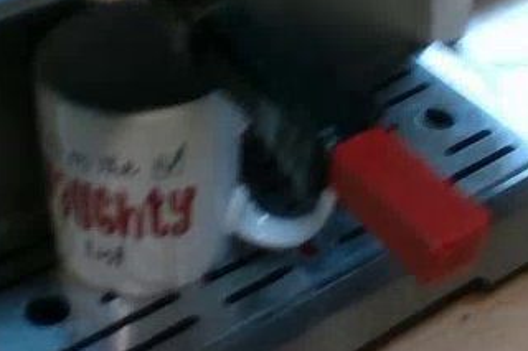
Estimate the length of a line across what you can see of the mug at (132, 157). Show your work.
Actual span ≈ 11.4 cm
Opposite edges: (38, 56), (222, 254)
Span in the image = √((222 - 38)² + (254 - 56)²) = 270 px
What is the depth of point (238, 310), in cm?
41.6
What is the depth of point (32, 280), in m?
0.423
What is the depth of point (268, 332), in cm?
41.1
